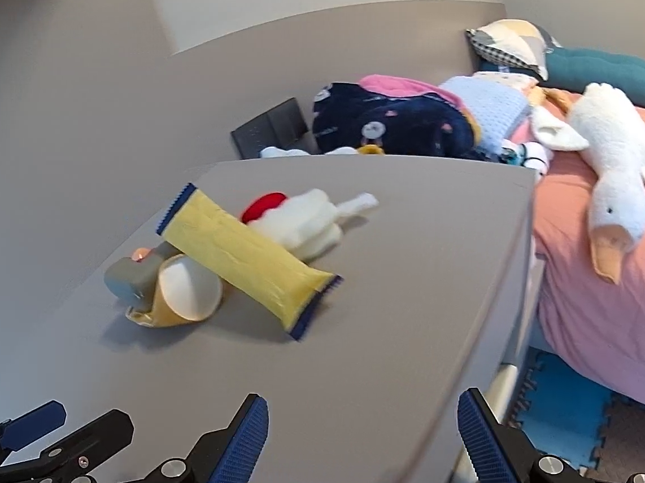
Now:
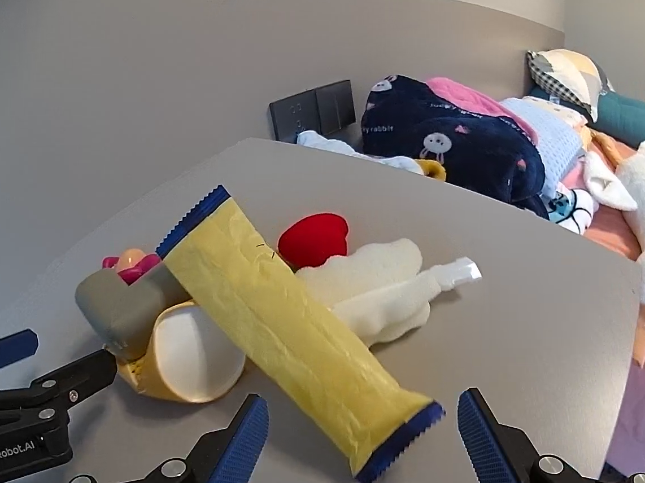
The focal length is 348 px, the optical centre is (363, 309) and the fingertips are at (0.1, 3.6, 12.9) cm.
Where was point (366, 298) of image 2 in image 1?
[288, 227]
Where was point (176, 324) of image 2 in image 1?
[173, 270]
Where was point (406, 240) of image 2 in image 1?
[316, 190]
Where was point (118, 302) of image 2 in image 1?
[134, 271]
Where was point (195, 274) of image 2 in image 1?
[180, 235]
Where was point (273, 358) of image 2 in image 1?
[228, 266]
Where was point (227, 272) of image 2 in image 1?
[199, 227]
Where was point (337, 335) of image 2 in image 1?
[264, 243]
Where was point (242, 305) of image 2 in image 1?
[208, 243]
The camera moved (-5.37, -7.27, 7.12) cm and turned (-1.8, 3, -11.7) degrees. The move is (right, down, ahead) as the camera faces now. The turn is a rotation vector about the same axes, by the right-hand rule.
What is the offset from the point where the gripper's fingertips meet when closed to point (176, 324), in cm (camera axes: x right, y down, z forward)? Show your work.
Match in image 1: (173, 270)
Lens distortion: too large to triangulate
Estimated depth ≈ 14.6 cm
Right of the camera ≈ -8.8 cm
Down from the camera ≈ 0.7 cm
Offset = (right, down, depth) - fingertips = (-8.8, 0.7, 14.6) - (0.1, 3.6, 12.9) = (-8.9, -2.9, 1.7) cm
If I closed now, would that point be between the fingertips? no
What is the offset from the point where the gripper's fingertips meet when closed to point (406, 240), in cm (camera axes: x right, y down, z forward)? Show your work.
Match in image 1: (316, 190)
Lens distortion: small
With the camera's turn undone = (316, 190) rotated by (1.8, -3, 11.7) degrees = (324, 168)
Parallax in x = 324 - 406 = -82 px
Pixels from centre = 324 - 363 = -39 px
Depth = (focal length · move right - pixels from centre · move ahead) / parallax = (348 · (-5.37) - (-39) · 7.12) / (-82) = (-1868.76 - (-277.68)) / (-82) = -1591.08 / (-82) = 19.4 cm
Right of the camera = (x - centre x) · depth / focal length = (406 - 363) · 19.4 / 348 = 2.4 cm
Down from the camera = (y - centre y) · depth / focal length = (240 - 309) · 19.4 / 348 = -3.8 cm
Offset = (right, down, depth) - fingertips = (2.4, -3.8, 19.4) - (0.1, 3.6, 12.9) = (2.3, -7.4, 6.5) cm
If I closed now, would that point be between the fingertips? no
